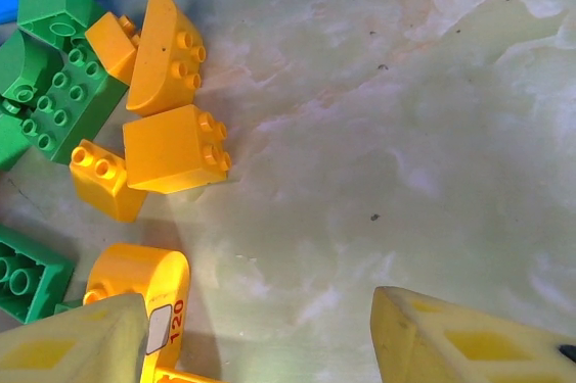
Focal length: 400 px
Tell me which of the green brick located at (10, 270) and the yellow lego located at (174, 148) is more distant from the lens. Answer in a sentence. The green brick is farther.
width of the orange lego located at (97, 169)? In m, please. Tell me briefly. About 0.041 m, judging by the image.
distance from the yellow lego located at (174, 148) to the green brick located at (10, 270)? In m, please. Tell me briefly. About 0.116 m apart.
